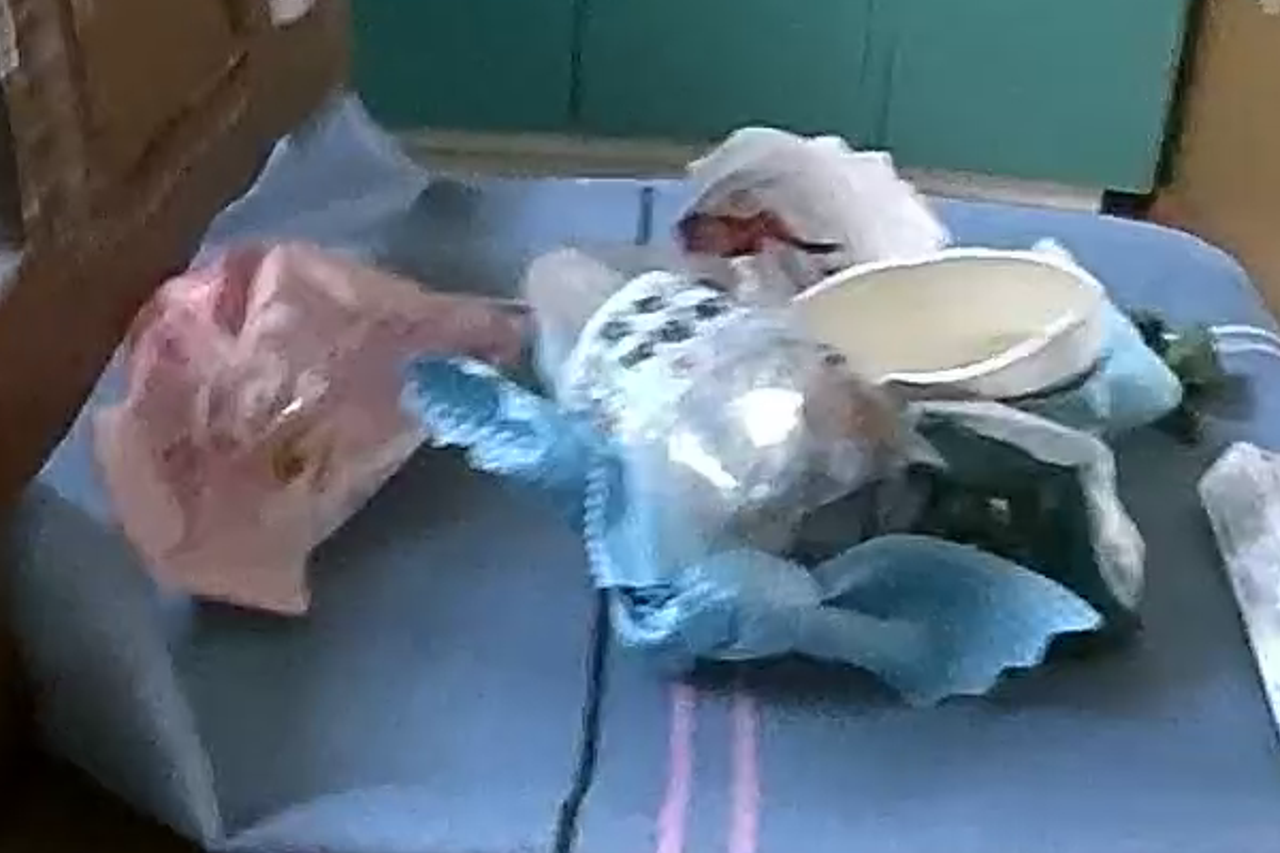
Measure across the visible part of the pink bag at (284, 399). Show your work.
Actual size: about 8.0 cm
Edges: (155, 291), (382, 482)
Size in pixels = sqrt((382 - 155)^2 + (482 - 291)^2) = 297 px
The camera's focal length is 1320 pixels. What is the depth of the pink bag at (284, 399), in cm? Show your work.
Distance = focal length * actual size / size in pixels = 1320 * 8.0 / 297 = 35.6 cm
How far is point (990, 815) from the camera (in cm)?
26.8
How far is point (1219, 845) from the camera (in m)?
0.26
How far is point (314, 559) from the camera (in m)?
0.35
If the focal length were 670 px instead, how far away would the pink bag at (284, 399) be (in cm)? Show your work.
Distance = focal length * actual size / size in pixels = 670 * 8.0 / 297 = 18.0 cm
